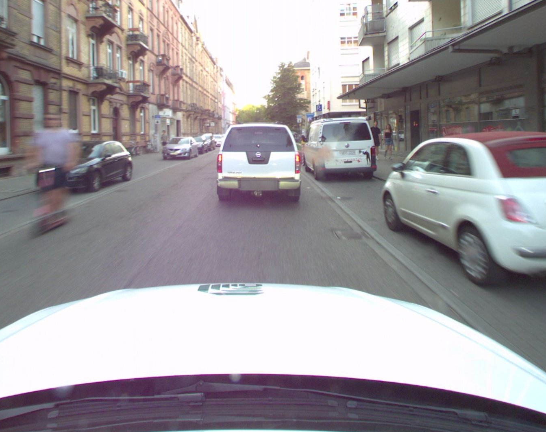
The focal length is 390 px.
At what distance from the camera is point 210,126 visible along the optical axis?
69.8 m

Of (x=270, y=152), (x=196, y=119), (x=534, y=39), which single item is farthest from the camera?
(x=196, y=119)

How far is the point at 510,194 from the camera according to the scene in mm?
4099

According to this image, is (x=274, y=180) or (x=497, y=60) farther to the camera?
(x=497, y=60)

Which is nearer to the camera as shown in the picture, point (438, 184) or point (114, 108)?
point (438, 184)

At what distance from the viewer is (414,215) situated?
573 centimetres

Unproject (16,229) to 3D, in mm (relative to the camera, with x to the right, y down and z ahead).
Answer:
(-4508, 257, 6600)

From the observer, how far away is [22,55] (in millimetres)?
13522

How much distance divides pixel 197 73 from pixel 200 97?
4.23 meters

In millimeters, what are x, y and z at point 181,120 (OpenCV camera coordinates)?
(-10719, -10808, 43675)

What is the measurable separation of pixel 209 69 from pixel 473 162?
69696 millimetres

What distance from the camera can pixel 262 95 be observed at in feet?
202

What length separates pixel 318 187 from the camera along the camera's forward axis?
456 inches

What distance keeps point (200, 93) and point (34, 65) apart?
45.8 metres

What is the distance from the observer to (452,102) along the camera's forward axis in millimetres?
17378

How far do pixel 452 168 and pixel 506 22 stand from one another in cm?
556

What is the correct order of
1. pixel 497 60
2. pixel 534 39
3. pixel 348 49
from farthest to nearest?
1. pixel 348 49
2. pixel 497 60
3. pixel 534 39

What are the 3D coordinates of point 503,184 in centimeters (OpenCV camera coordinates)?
(221, -34, 417)

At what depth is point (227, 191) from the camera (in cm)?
864

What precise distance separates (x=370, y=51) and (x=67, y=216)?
2072 cm

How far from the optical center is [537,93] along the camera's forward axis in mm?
10379

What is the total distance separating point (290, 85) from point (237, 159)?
53.5 m
